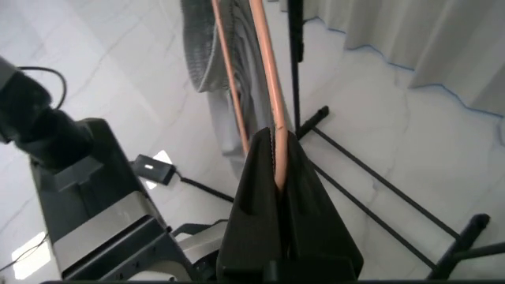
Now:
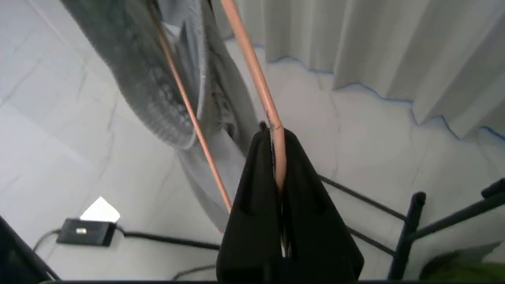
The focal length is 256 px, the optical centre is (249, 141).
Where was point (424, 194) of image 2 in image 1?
[487, 217]
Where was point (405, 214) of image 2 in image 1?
[458, 232]
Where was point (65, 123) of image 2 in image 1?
[151, 75]
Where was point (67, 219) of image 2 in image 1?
[139, 155]
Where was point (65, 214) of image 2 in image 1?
[138, 151]
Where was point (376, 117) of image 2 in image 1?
[453, 125]
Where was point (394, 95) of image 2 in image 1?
[480, 106]
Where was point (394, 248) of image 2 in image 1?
[435, 262]
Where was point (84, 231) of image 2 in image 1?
[151, 167]
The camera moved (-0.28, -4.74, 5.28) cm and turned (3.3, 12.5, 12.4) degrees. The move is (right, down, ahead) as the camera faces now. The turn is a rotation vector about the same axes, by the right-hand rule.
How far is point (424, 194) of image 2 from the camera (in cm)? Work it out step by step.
Same point in image 1: (487, 217)
Lens distortion: too large to triangulate
Depth ≈ 97.7 cm
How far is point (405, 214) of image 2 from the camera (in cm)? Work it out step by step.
Same point in image 1: (458, 232)
Lens distortion: too large to triangulate
Depth ≈ 97.3 cm
